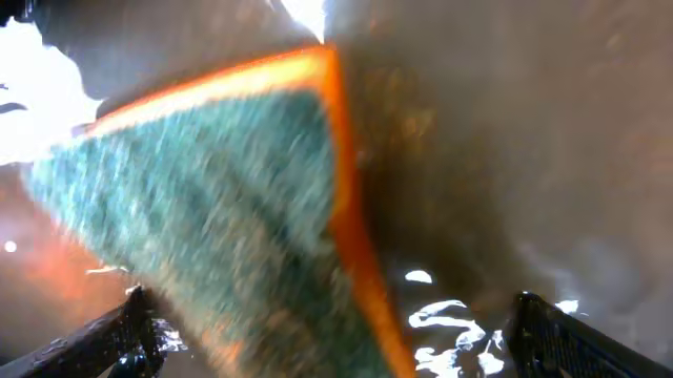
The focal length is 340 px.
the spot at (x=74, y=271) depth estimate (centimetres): 9.2
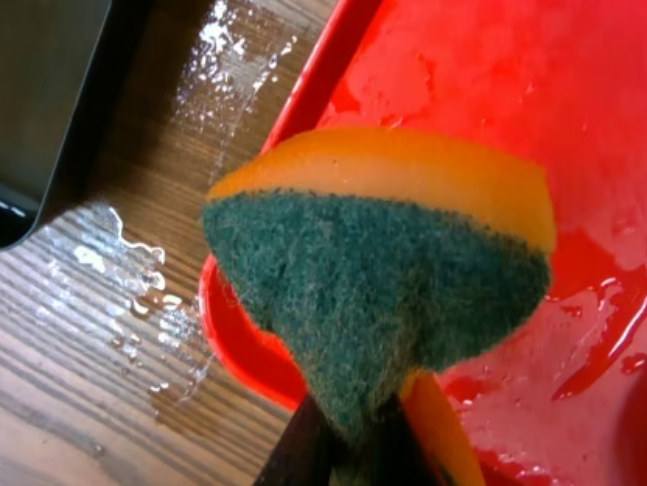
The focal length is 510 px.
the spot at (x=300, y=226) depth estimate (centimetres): 8.1
